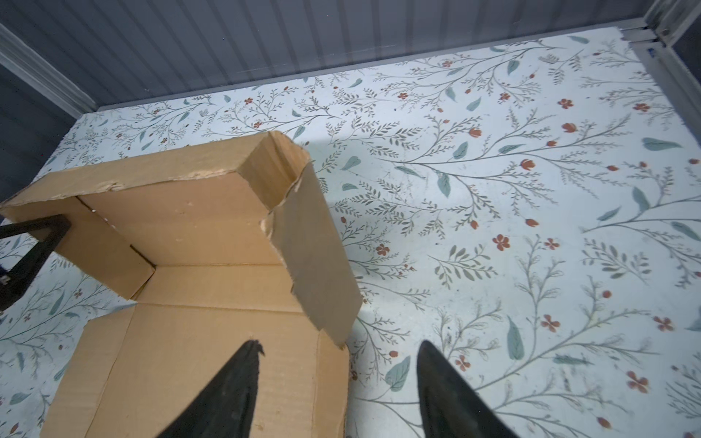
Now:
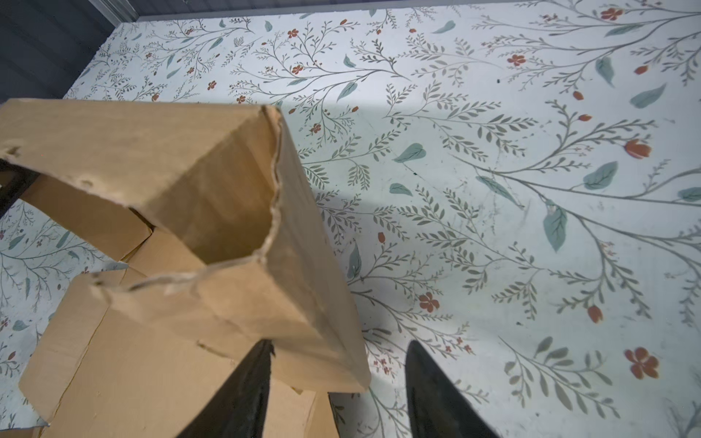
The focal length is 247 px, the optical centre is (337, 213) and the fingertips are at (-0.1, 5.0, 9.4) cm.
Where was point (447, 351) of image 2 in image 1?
[400, 274]
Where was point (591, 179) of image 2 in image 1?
[456, 153]
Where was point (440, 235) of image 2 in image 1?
[380, 208]
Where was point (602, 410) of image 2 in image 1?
[489, 274]
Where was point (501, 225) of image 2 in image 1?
[415, 191]
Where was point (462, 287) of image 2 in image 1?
[400, 234]
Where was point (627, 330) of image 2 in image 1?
[491, 227]
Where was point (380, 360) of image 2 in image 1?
[361, 295]
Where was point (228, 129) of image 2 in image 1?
[257, 141]
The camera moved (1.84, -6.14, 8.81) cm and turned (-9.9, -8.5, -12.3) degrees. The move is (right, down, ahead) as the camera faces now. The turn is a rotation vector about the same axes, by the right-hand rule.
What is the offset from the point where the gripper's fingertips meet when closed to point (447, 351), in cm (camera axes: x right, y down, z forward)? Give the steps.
Same point in image 1: (400, 274)
Lens distortion: small
With the camera's turn undone = (400, 274) rotated by (9.9, 8.5, 12.3) degrees = (427, 248)
Parallax in y = 248 - 351 = -103 px
Pixels from centre = 248 - 213 = 35 px
Depth = (focal length * move down - pixels from centre * move ahead) / parallax = (247 * (-6.14) - 35 * 8.81) / (-103) = (-1516.58 - 308.35) / (-103) = -1824.93 / (-103) = 17.7 cm
Right of the camera ≈ 8.0 cm
Down from the camera ≈ 9.3 cm
Offset = (right, down, depth) - fingertips = (8.0, 9.3, 17.7) - (-0.1, 5.0, 9.4) = (8.1, 4.3, 8.3) cm
Between the fingers? no
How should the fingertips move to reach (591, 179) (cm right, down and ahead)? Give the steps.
Same point in image 1: (456, 153)
Lens distortion: small
With the camera's turn undone = (456, 153) rotated by (9.9, 8.5, 12.3) degrees = (530, 133)
Parallax in x = 530 - 591 = -61 px
Pixels from centre = 530 - 337 = 193 px
Depth = (focal length * move right - pixels from centre * move ahead) / parallax = (247 * 1.84 - 193 * 8.81) / (-61) = (454.48 - 1700.33) / (-61) = -1245.85 / (-61) = 20.4 cm
Right of the camera ≈ 21.1 cm
Down from the camera ≈ -2.6 cm
Offset = (right, down, depth) - fingertips = (21.1, -2.6, 20.4) - (-0.1, 5.0, 9.4) = (21.2, -7.6, 11.0) cm
Between the fingers? no
